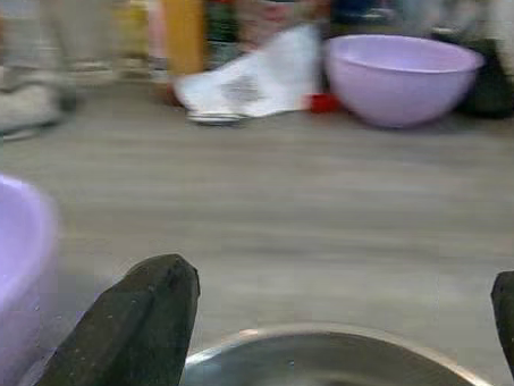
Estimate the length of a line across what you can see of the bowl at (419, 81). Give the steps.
Real size ≈ 12.6 cm
Edge pixels: (330, 81), (472, 81)
Size in pixels = 472 - 330 = 142 px
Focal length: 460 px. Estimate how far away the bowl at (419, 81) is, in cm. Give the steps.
Distance from the camera = focal length · real size / size in pixels = 460 · 12.6 / 142 = 40.8 cm
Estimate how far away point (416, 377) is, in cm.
15.9
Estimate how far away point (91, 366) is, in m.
0.061
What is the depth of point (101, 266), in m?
0.247
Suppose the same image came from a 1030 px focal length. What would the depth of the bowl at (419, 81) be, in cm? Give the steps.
Distance from the camera = focal length · real size / size in pixels = 1030 · 12.6 / 142 = 91.4 cm
